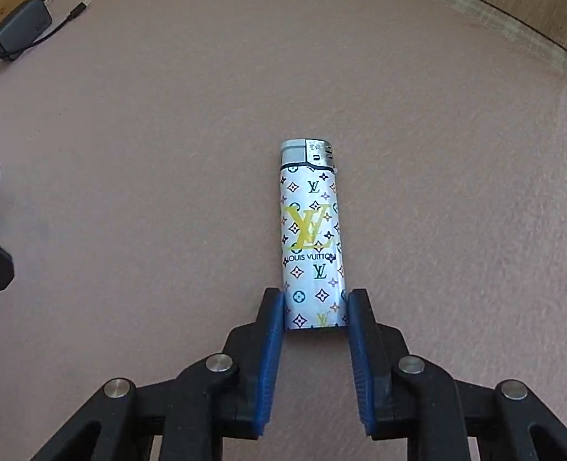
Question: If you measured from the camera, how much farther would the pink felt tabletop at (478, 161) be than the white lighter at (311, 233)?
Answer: around 2.1 cm

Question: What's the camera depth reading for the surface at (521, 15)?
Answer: around 19.9 cm

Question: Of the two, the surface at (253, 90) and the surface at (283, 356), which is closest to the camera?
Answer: the surface at (283, 356)

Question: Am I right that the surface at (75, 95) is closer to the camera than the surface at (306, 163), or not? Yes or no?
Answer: no

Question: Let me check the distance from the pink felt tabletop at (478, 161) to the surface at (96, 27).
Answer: around 32.1 cm

